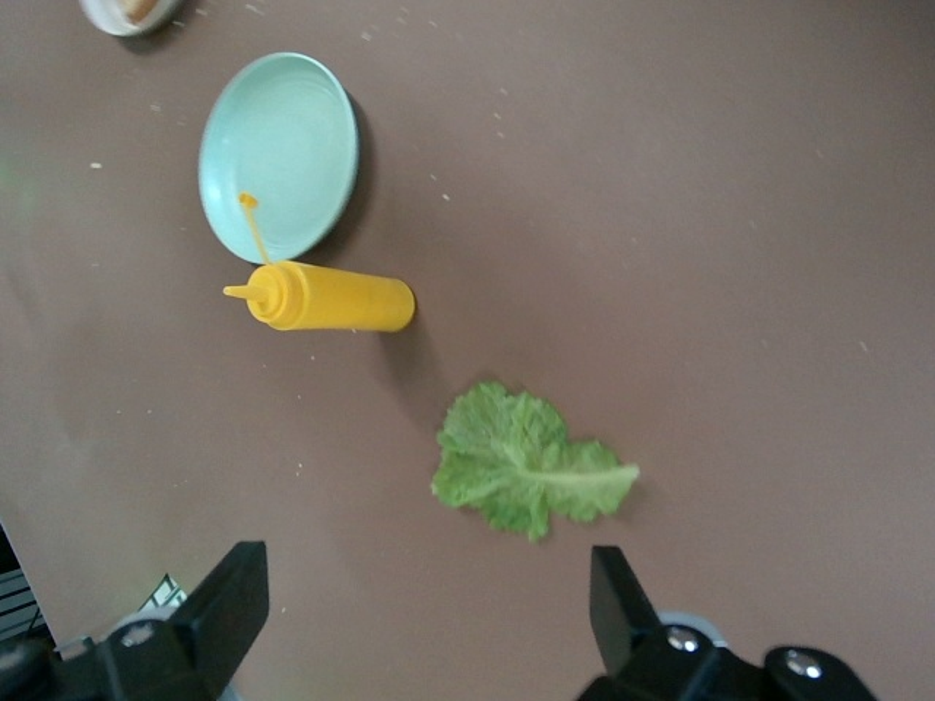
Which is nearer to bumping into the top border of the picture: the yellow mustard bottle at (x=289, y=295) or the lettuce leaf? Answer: the yellow mustard bottle
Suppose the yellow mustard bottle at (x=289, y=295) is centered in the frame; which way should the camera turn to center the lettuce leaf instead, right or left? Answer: right
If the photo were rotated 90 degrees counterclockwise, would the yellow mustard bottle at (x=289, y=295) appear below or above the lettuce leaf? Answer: below
